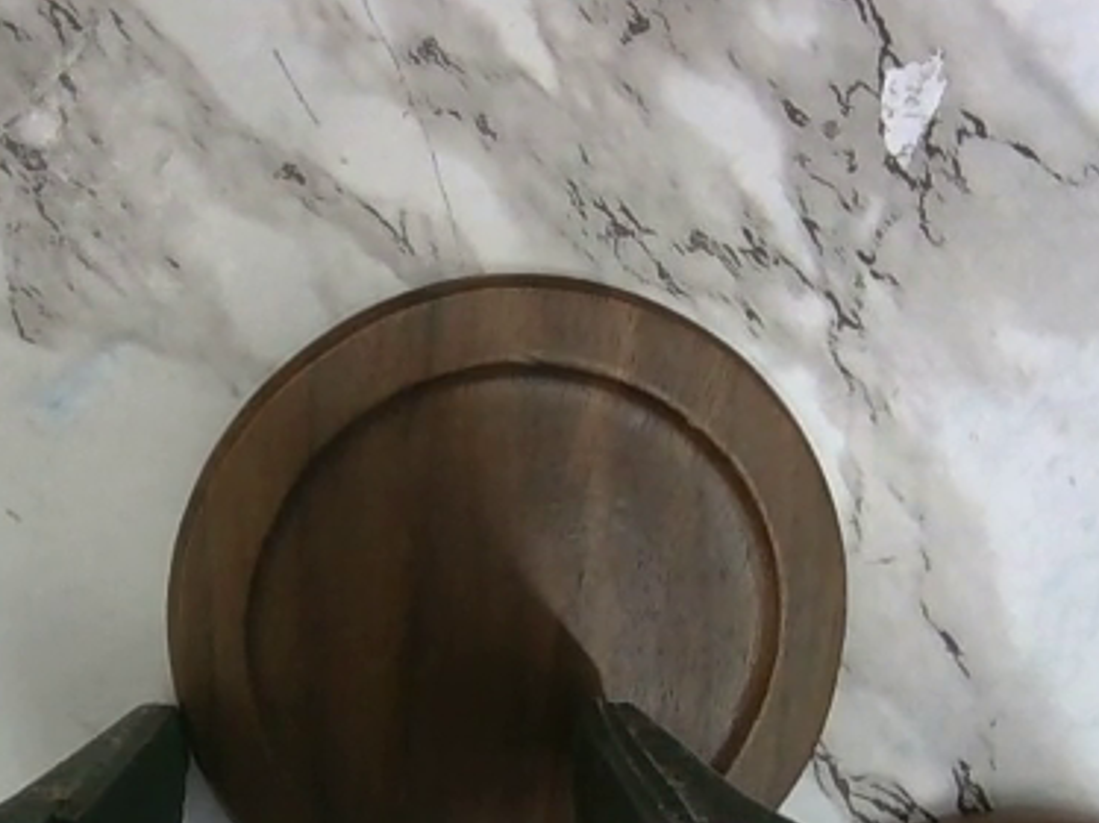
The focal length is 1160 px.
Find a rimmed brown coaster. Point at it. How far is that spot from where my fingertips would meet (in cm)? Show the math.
Where the fingertips would meet: pixel (378, 720), depth ≈ 14.9 cm
Rimmed brown coaster: pixel (515, 501), depth ≈ 14.7 cm
Ahead = object depth - fingertip depth = 14.7 - 14.9 = -0.2 cm
Right of the fingertips ≈ 1.7 cm
Down from the fingertips ≈ -2.8 cm
Total distance = √(ahead² + right² + down²) = √((-0.2)² + 1.7² + (-2.8)²) = 3.3 cm
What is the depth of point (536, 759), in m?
0.154
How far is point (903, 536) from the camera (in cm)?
16.1
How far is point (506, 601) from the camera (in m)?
0.149
